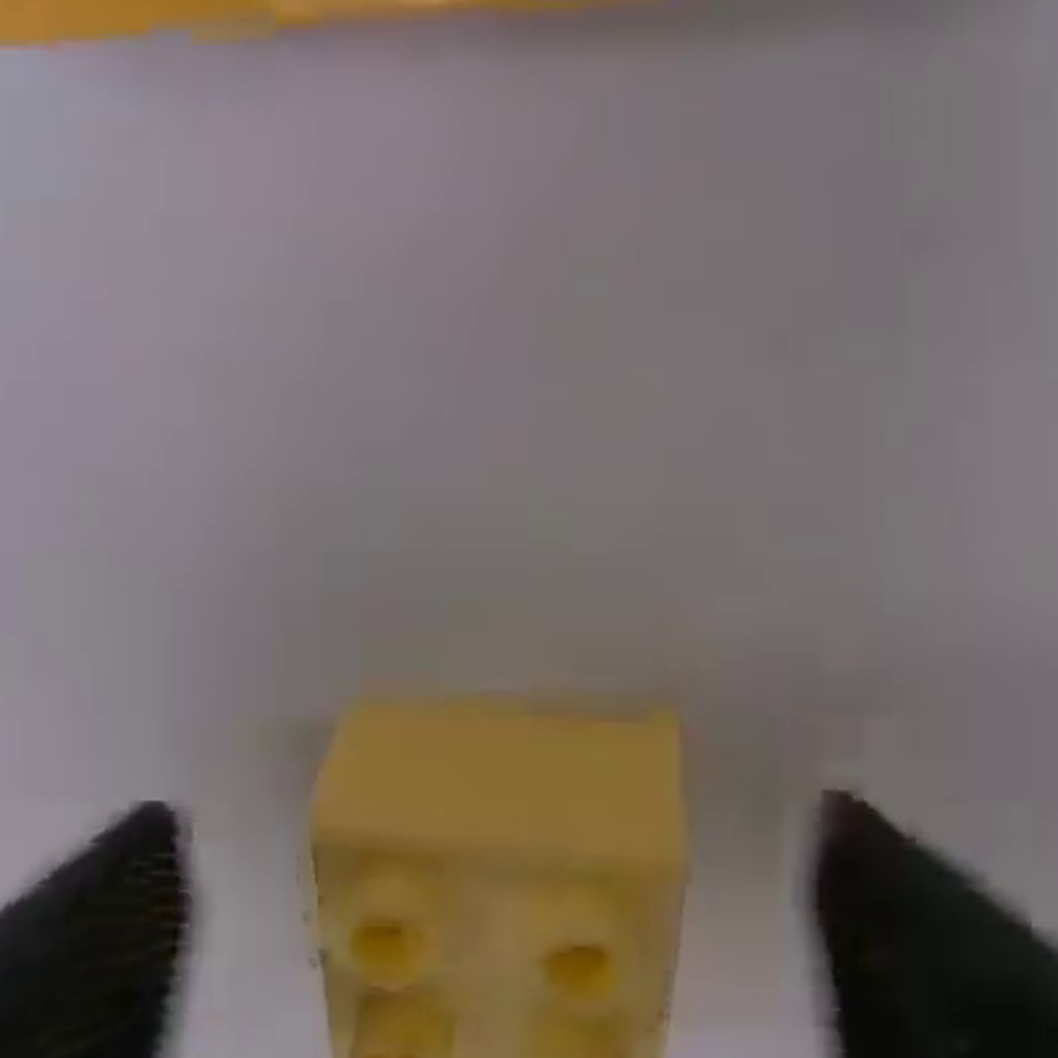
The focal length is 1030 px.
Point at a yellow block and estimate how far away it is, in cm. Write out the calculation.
Location: (494, 844)
Endpoints: (318, 897), (681, 897)
Apparent size = 681 − 318 = 363 px
True size ≈ 2.9 cm
Depth = focal length × true size / apparent size = 1030 × 2.9 / 363 = 8.2 cm
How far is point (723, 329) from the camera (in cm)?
8.1
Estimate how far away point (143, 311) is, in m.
0.086
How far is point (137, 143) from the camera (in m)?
0.080
